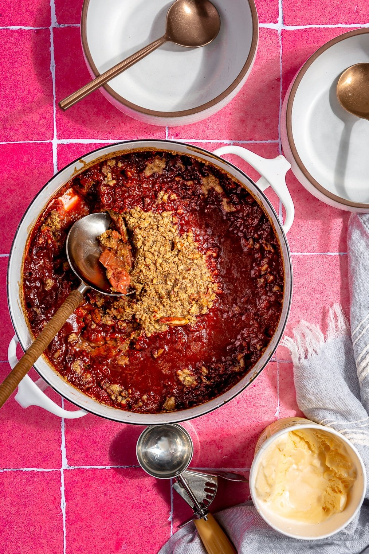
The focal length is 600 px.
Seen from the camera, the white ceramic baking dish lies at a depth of 57.5 cm.
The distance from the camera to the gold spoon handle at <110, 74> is 56.9 cm.
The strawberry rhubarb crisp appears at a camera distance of 59.7 cm.
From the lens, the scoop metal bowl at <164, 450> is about 62.8 cm away.
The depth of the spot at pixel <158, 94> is 63.7 cm.
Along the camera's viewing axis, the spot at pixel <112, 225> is 60.0 cm out.
